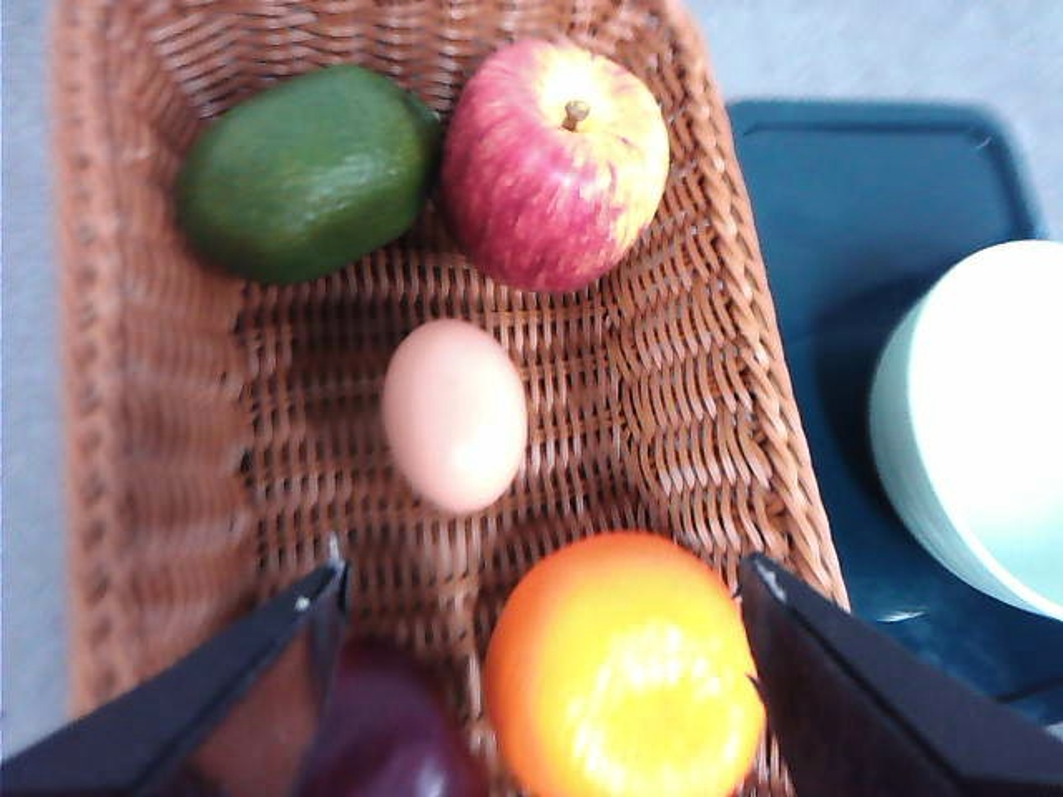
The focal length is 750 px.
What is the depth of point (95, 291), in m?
0.19
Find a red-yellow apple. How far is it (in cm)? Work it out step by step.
Position in the image: (553, 163)
Endpoints: (503, 281), (600, 55)
Apparent size = √((600 − 503)² + (281 − 55)²) = 246 px
Real size ≈ 7.6 cm
Distance from the camera = focal length × real size ÷ apparent size = 750 × 7.6 ÷ 246 = 23.2 cm
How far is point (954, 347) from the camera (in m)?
0.31
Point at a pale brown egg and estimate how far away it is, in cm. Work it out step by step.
Position in the image: (455, 412)
Endpoints: (424, 323), (485, 506)
Apparent size = √((485 − 424)² + (506 − 323)²) = 193 px
Real size ≈ 6.0 cm
Distance from the camera = focal length × real size ÷ apparent size = 750 × 6.0 ÷ 193 = 23.3 cm
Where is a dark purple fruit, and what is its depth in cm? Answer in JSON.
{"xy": [372, 739], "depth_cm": 17.5}
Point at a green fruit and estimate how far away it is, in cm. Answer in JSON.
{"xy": [308, 170], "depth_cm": 21.1}
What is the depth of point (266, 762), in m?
0.10
